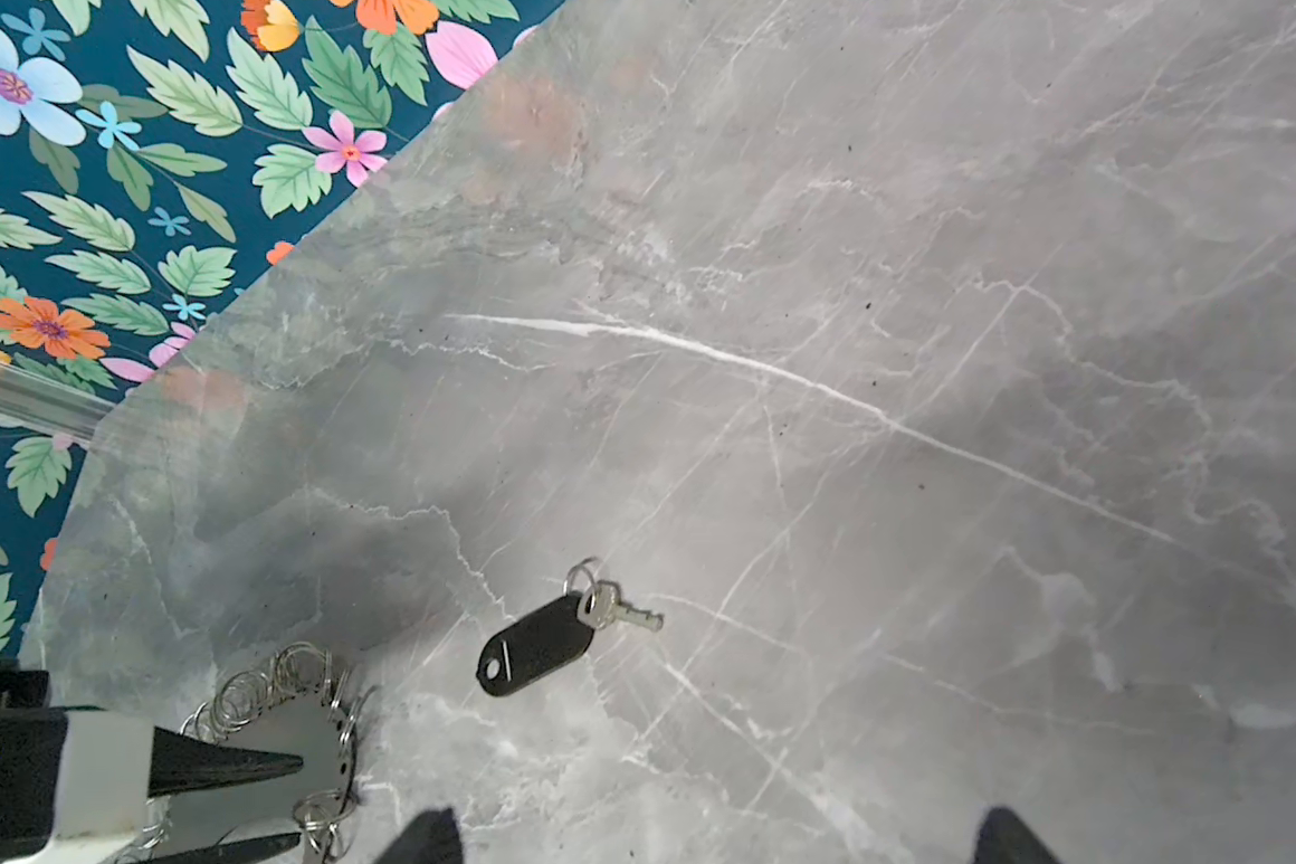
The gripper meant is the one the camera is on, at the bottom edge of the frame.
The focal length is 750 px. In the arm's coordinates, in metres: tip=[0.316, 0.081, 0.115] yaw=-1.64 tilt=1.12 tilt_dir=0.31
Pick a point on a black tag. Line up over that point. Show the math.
Black tag: at (532, 648)
Going straight down, the gripper lands at: (989, 859)
Error right in the image ≈ -0.145 m
Error up in the image ≈ 0.062 m
Image right, in the arm's axes = (cos(yaw), sin(yaw)) = (cos(-1.64), sin(-1.64)) = (-0.069, -0.998)
Image up, in the arm's axes = (-sin(yaw), cos(yaw)) = (0.998, -0.069)
Move = error right × image right + error up × image up = -0.145 × (-0.069, -0.998) + 0.062 × (0.998, -0.069) = (0.072, 0.140) m
Goal = tip + move = (0.316, 0.081) + (0.072, 0.140) = (0.388, 0.221) m
Distance to move = √(0.072² + 0.140²) = 0.157 m
Lined up before the move (within 0.02 m)? 0.157 ≥ 0.02, so no
